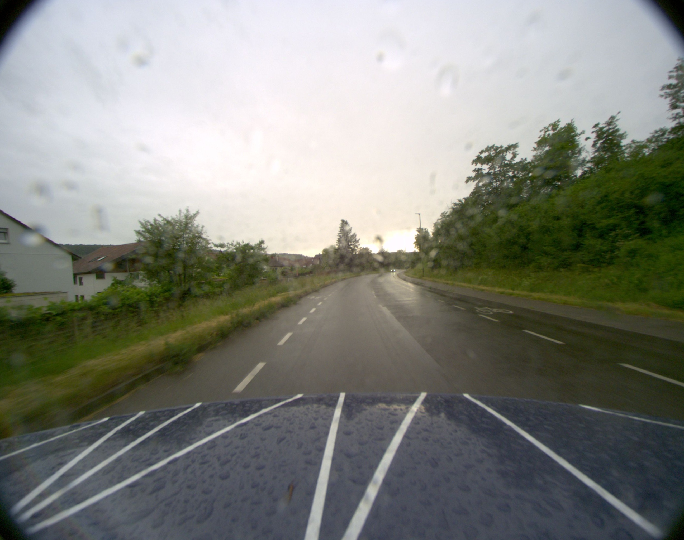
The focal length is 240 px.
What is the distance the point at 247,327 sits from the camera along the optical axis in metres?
6.82

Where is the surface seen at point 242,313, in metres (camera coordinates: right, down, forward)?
(-3.53, 1.43, 8.44)

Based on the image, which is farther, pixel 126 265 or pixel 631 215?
pixel 126 265

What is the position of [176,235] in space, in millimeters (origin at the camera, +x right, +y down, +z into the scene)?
(-8793, -1981, 12688)

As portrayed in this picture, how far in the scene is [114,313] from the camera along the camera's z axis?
9.83m

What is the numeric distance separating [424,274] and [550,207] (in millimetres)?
16560

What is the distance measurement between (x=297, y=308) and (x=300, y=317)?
2.08 metres

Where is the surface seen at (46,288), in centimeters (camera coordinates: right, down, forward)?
(-2317, 120, 1872)

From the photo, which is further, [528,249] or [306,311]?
[528,249]

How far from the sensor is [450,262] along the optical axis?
84.7ft

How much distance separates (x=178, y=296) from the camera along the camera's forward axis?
14.4 meters

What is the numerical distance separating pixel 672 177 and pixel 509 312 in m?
8.12

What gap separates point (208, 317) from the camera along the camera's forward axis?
7305 mm

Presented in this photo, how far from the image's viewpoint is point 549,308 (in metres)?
8.17

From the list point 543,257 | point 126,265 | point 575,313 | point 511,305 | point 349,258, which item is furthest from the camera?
point 349,258

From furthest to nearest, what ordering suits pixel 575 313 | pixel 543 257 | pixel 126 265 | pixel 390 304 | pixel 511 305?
pixel 126 265
pixel 543 257
pixel 390 304
pixel 511 305
pixel 575 313

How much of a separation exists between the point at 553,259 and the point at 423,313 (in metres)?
8.90

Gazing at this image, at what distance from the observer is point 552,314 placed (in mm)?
7158

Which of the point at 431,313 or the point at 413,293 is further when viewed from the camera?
the point at 413,293

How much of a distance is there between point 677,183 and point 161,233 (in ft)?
72.8

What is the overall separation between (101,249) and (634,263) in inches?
2614

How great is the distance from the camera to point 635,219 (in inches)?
369

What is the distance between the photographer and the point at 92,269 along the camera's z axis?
118ft
